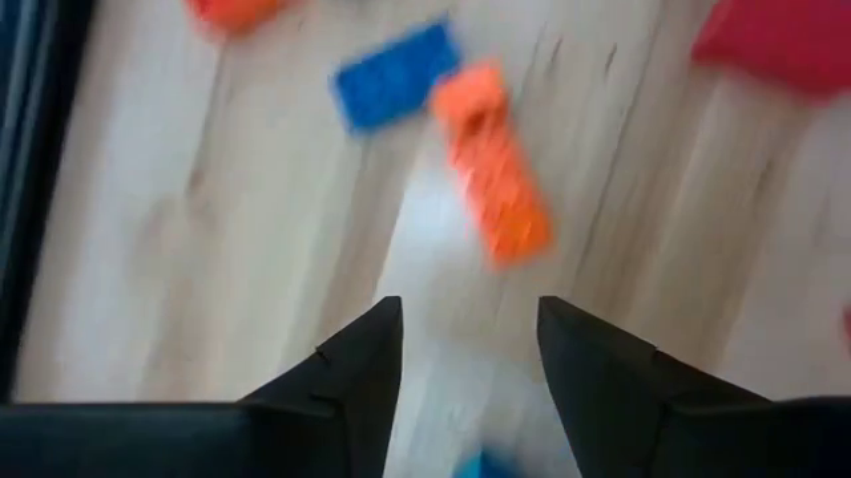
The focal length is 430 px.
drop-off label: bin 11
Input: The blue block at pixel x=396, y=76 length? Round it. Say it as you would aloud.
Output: six centimetres
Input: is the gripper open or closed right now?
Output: it's open
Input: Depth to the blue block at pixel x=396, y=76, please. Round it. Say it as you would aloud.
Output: twenty-one centimetres
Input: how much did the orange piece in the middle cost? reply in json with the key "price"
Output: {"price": "can't tell from the photo"}
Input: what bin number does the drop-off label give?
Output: the label says bin 11.
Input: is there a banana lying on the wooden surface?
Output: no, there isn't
